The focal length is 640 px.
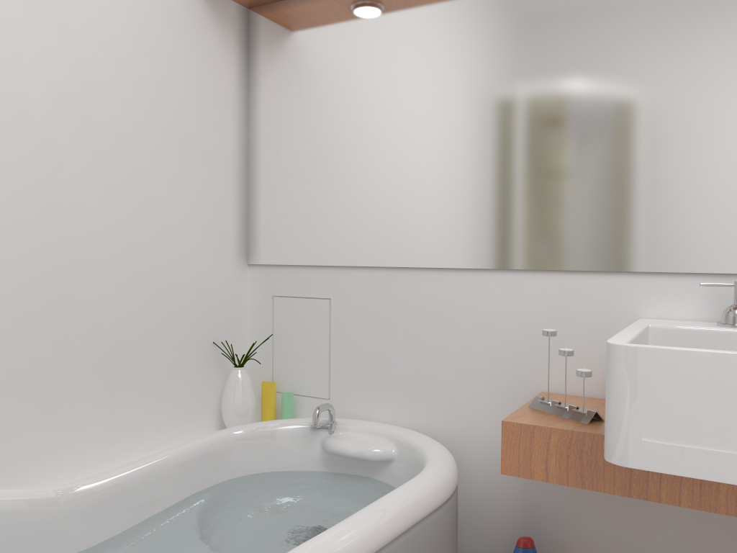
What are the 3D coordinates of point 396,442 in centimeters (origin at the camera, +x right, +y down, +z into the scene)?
(8, 47, 182)

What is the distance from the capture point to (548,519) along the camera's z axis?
5.75ft

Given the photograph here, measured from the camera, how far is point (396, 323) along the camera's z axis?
6.45ft

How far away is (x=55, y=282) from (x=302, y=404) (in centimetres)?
89

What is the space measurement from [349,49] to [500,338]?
3.33 feet

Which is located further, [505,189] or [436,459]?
[505,189]

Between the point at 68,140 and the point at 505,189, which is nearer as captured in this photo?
the point at 68,140

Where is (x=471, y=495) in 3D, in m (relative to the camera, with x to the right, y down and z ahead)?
(0.30, 0.64, 1.86)

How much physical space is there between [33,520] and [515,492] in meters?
1.21

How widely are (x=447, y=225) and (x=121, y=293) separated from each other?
944 millimetres

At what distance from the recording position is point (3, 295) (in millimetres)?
1490

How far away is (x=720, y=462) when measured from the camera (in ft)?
3.48

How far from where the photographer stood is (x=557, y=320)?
1726mm

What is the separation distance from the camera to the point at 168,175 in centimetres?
191

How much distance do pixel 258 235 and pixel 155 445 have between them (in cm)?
76

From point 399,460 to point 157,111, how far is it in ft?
4.03

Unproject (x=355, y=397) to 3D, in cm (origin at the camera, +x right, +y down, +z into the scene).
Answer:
(-4, 39, 205)

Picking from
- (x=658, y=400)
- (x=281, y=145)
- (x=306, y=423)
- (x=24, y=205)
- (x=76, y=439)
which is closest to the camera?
(x=658, y=400)

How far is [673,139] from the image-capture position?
1.57 metres

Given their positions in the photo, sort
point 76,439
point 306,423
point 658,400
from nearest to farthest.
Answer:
point 658,400 < point 76,439 < point 306,423

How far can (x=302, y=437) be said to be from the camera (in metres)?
1.94

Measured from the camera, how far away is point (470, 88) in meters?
1.82

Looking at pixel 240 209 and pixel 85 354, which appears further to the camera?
pixel 240 209
